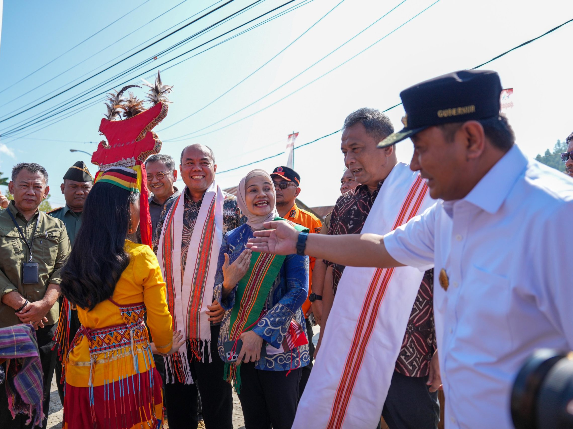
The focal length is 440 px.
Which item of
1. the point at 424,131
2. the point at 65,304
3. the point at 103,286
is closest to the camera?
the point at 424,131

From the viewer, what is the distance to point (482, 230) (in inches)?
51.7

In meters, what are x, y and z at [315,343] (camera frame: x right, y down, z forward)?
(0.42, 1.88, 6.40)

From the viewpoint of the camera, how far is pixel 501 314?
1.17 metres

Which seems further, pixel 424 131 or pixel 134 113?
pixel 134 113

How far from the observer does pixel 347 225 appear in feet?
9.14

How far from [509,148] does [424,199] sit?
1.17m

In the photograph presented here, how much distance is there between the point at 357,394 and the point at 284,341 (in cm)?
53

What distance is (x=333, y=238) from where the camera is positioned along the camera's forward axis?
1902mm

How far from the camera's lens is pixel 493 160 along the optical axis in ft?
4.36

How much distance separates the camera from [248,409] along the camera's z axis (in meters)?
2.72

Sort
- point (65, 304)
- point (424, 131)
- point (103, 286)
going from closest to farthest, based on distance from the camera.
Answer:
1. point (424, 131)
2. point (103, 286)
3. point (65, 304)

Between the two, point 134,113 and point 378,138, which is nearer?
point 378,138

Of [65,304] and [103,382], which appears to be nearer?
[103,382]

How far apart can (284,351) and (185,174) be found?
5.75 ft

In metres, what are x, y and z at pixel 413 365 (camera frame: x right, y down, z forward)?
(0.66, 0.79, 2.32)

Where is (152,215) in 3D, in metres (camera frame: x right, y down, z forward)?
(-1.37, 0.01, 4.47)

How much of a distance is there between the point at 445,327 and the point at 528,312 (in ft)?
1.06

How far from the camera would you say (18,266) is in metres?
3.67

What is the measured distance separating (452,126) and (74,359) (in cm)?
238

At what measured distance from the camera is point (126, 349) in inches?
101

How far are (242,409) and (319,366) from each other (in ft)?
1.98

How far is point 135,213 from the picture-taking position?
2.76 m
